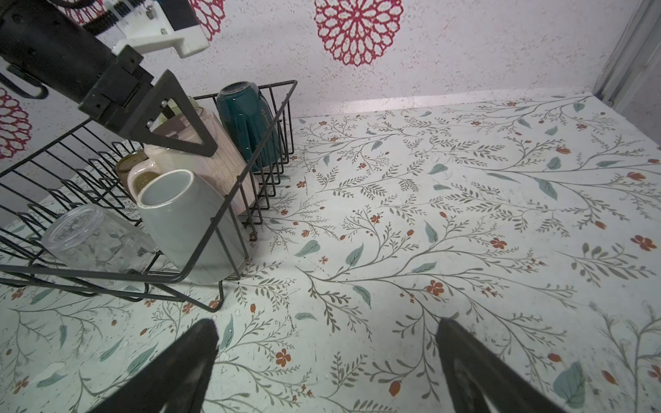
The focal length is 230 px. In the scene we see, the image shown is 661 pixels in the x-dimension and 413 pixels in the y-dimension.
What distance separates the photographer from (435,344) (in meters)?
0.20

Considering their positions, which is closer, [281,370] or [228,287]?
[281,370]

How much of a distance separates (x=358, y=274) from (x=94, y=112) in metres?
0.28

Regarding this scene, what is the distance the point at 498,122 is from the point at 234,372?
51.6 centimetres

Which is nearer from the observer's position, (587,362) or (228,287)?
(587,362)

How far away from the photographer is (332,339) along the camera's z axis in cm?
22.2

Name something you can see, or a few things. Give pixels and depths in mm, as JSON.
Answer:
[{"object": "flowery table", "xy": [465, 214], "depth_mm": 290}]

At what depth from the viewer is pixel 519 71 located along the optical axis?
0.46 m

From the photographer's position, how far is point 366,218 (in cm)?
31.4

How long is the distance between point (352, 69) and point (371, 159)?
239 mm

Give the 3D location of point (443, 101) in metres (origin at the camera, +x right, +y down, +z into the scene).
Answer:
(0.256, -0.206, 0.511)

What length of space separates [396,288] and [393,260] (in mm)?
32

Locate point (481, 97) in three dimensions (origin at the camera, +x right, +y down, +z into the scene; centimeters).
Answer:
(32.8, -20.5, 49.3)

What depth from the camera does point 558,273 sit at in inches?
8.86

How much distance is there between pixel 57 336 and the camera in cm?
27.7

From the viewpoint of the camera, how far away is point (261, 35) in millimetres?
505

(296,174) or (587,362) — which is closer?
(587,362)

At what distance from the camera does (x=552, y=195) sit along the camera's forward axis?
286mm
